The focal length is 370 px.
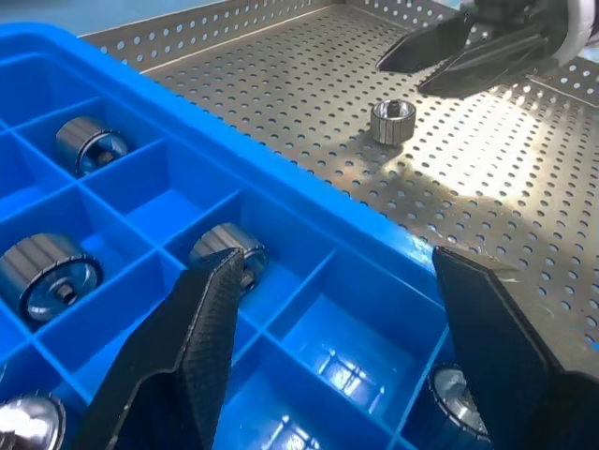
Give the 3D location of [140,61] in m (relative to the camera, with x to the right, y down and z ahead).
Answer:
(-0.142, -0.147, 0.326)

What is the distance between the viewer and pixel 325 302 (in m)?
0.184

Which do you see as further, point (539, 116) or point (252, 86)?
point (539, 116)

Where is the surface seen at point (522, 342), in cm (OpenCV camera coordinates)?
(4.0, 2.1, 6.4)

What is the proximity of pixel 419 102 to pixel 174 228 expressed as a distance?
282mm

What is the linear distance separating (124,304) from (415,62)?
0.831ft

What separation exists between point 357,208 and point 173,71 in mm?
265

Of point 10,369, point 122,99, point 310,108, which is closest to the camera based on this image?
point 10,369

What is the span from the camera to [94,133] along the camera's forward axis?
20.3 centimetres

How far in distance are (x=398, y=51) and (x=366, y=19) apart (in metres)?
0.284

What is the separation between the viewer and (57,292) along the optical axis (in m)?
0.150

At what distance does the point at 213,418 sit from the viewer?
7.3 centimetres

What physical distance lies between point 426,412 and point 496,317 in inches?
3.37

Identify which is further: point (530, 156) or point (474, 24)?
point (530, 156)

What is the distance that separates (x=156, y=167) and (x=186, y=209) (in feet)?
0.093

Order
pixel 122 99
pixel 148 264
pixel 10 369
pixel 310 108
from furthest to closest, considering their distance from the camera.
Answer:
pixel 310 108, pixel 122 99, pixel 148 264, pixel 10 369

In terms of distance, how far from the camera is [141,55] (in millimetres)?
325

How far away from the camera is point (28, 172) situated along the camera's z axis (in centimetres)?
20.1

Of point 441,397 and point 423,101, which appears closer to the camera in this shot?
point 441,397

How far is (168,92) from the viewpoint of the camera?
0.200 m

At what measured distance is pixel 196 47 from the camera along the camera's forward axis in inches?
14.36

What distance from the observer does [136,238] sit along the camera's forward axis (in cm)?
16.0

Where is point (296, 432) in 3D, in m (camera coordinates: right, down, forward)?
(-0.001, 0.081, 0.142)
